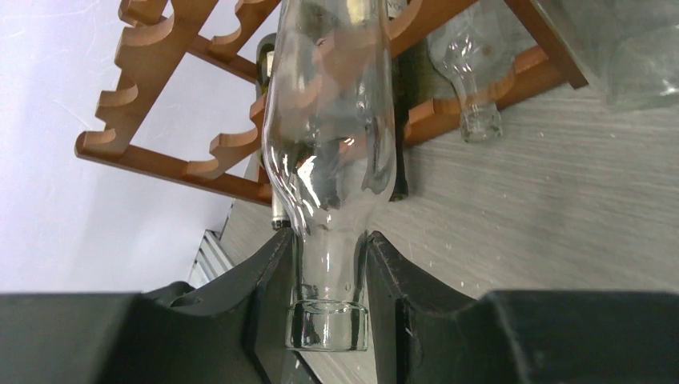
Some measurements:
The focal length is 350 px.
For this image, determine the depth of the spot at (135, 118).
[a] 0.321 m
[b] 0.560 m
a

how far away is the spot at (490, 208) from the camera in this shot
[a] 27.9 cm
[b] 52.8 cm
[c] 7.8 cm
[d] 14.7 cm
a

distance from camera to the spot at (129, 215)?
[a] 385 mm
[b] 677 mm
b

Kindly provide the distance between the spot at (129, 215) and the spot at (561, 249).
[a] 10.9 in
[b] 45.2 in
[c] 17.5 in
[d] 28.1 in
d

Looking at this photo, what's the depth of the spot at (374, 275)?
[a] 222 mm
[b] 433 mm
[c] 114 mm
c

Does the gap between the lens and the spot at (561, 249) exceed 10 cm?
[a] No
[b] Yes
b

